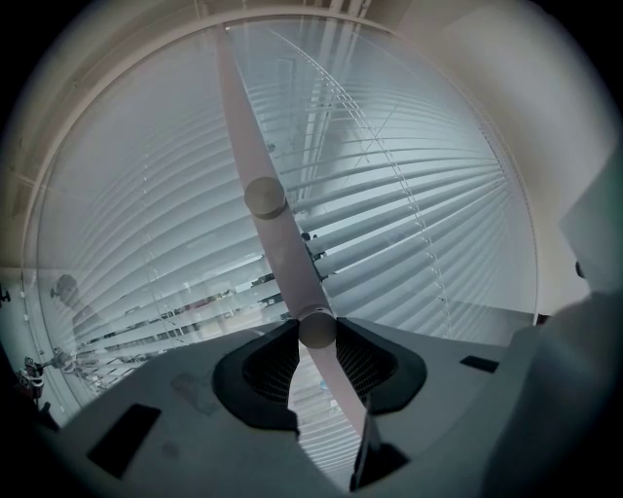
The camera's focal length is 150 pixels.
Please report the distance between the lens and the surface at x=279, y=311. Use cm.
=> around 12.2 centimetres
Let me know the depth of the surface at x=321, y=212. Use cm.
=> around 14.3 centimetres
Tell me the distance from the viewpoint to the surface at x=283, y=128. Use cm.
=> around 14.5 centimetres
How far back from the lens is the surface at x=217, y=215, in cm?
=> around 12.2 centimetres
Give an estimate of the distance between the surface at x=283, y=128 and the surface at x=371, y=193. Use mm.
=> around 130 millimetres
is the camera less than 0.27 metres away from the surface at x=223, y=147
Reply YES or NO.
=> YES
